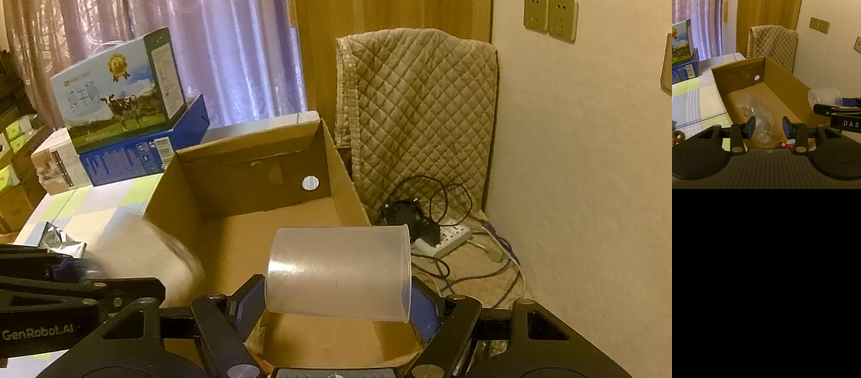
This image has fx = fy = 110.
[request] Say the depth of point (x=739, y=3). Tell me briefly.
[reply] I'd estimate 18.2 in.
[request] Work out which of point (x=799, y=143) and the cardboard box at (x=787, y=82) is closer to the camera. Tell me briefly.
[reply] Should be point (x=799, y=143).
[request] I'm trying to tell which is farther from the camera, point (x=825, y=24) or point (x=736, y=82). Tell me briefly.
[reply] Point (x=825, y=24) sits farther back.
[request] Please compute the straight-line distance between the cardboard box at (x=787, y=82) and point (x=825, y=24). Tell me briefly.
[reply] Roughly 22.3 in in a straight line.
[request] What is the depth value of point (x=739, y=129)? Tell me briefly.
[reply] The camera is 3.5 in from point (x=739, y=129).
